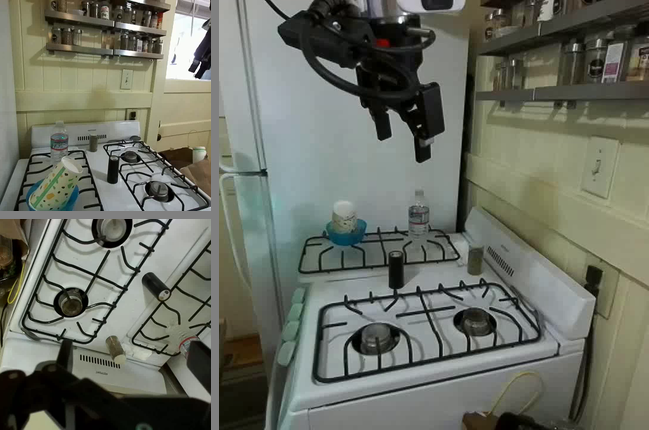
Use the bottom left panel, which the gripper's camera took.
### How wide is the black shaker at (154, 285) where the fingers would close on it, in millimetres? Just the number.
40

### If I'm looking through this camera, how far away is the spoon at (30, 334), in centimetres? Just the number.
61.0

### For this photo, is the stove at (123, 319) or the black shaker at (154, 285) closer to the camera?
black shaker

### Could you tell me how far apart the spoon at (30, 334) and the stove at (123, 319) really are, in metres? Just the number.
0.277

